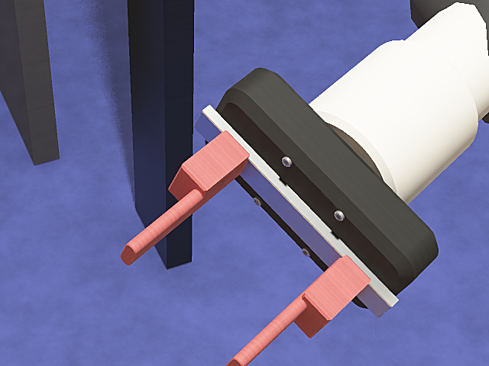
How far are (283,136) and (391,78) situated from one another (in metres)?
0.066

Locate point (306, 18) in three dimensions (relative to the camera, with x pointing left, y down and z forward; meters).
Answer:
(-0.112, -0.297, 2.129)

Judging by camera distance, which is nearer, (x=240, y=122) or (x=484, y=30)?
(x=240, y=122)

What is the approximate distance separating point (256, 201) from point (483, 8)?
0.507ft

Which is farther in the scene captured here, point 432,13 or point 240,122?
point 432,13

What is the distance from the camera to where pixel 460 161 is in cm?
187.9

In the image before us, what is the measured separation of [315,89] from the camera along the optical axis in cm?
199.0

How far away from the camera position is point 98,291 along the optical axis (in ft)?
5.450

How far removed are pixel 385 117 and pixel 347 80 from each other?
33 mm

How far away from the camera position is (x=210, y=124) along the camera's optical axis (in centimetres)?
55.0

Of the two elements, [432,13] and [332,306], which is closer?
[332,306]

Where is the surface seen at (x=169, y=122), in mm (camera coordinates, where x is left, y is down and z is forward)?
(95, -77, 1493)

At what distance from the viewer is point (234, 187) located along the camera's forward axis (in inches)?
71.55

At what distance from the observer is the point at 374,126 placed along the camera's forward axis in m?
0.541

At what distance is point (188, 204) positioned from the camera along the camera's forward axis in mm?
524

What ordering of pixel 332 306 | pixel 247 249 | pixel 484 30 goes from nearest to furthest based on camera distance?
pixel 332 306
pixel 484 30
pixel 247 249

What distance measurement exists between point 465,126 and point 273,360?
1052mm

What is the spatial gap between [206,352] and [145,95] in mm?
357

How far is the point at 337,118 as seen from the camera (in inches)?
21.36

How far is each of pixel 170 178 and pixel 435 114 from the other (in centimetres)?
102.5

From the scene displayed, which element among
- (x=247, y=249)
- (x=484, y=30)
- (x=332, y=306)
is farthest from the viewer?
(x=247, y=249)

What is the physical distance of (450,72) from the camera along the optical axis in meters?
0.568

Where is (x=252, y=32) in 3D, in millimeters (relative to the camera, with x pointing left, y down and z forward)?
(-14, -268, 2095)
